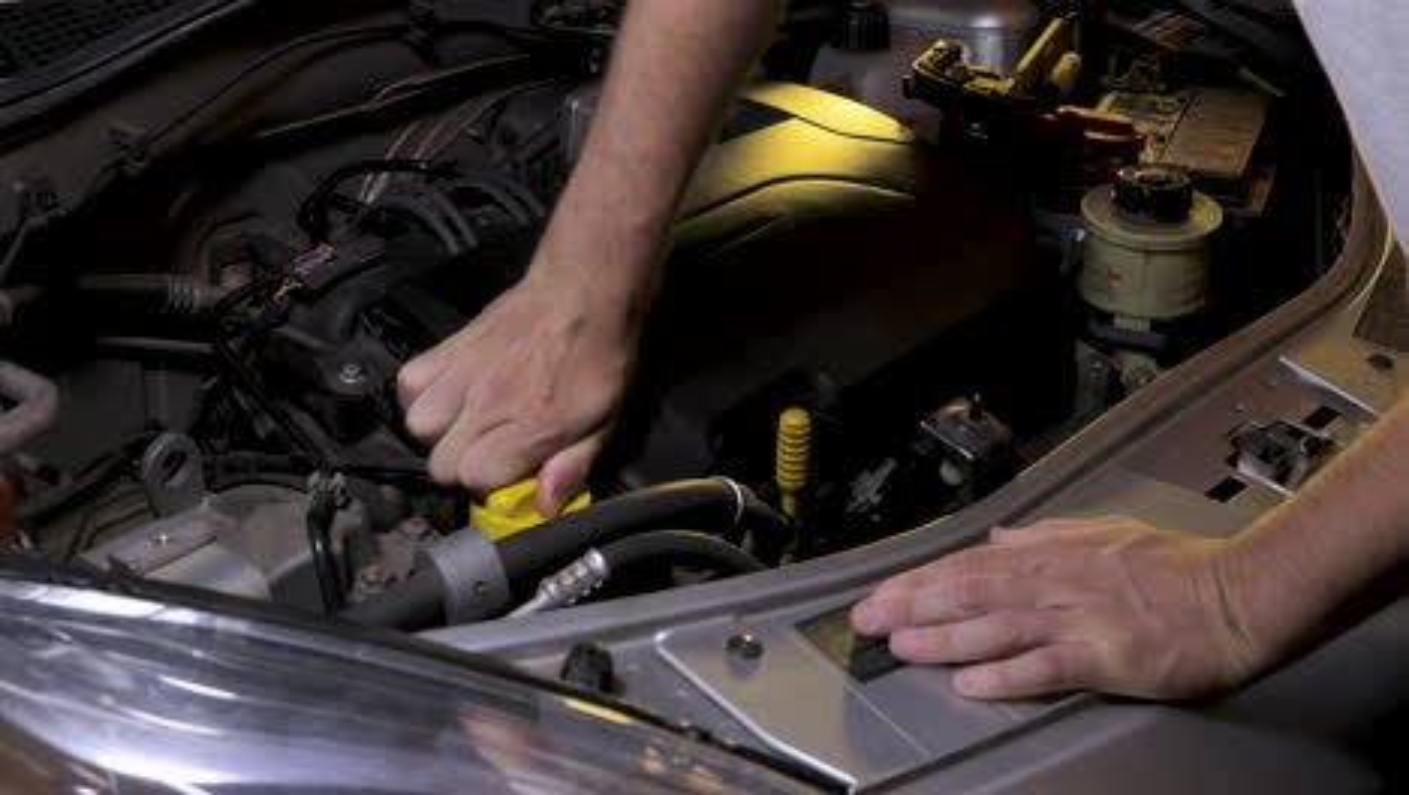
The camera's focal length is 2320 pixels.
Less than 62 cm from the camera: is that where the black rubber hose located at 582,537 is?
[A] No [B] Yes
A
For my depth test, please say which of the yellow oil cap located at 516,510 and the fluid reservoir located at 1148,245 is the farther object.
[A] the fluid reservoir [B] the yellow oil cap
A
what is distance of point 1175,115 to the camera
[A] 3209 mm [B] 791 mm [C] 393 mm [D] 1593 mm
D
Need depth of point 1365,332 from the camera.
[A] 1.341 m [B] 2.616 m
A
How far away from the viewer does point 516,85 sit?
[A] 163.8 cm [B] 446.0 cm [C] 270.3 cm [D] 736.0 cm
A
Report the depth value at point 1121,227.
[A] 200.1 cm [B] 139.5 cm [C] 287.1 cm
B
